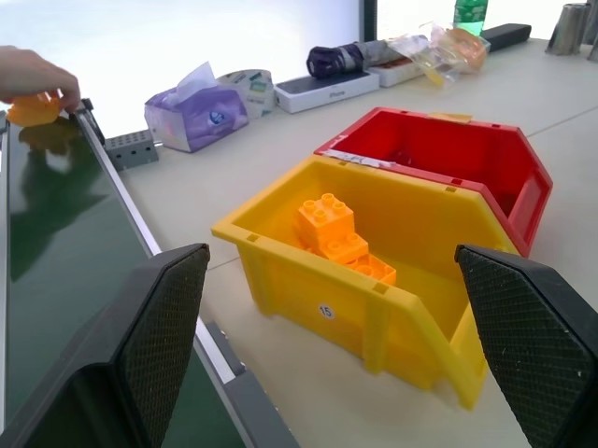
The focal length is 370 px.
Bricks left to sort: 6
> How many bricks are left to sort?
6 bricks
> closest to cam between point column 123, row 174 and point column 519, row 276?
Point column 519, row 276.
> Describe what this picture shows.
An open black gripper is over a pale table with a yellow bin containing orange toy bricks, a red bin behind it, and various items in the background, while a hand reaches in at the left.
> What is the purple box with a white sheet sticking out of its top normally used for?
Dispensing tissues
> How far from the camera would you say the block seen at column 33, row 109 is? (in centimetres)
About 48.2cm.
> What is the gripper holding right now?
Nothing, its jaws are open
